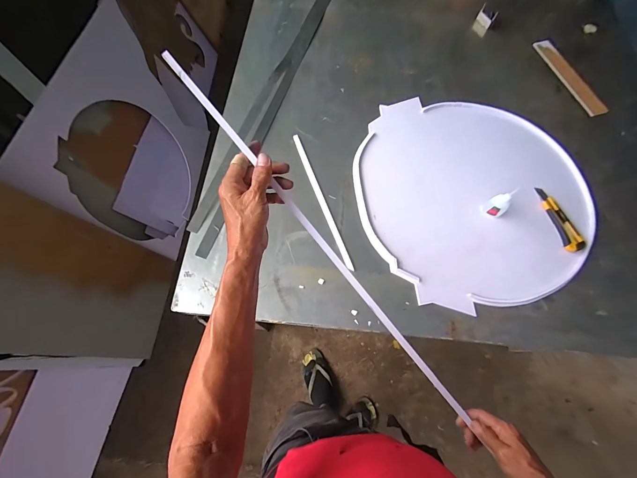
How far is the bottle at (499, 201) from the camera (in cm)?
66.4
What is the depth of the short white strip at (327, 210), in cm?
72.0
